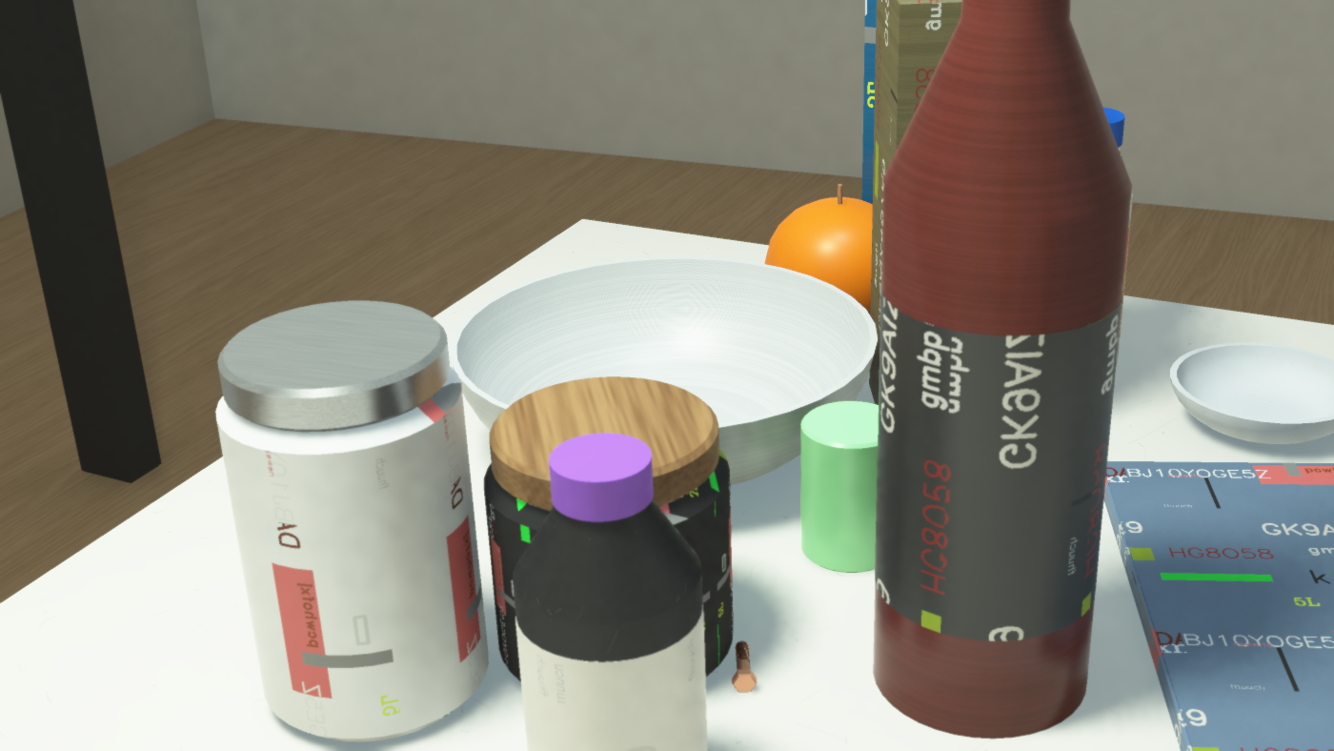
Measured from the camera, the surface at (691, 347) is 31.9 inches away.
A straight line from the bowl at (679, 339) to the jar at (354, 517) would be 12.4 inches long.
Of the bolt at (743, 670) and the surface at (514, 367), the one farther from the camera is the surface at (514, 367).
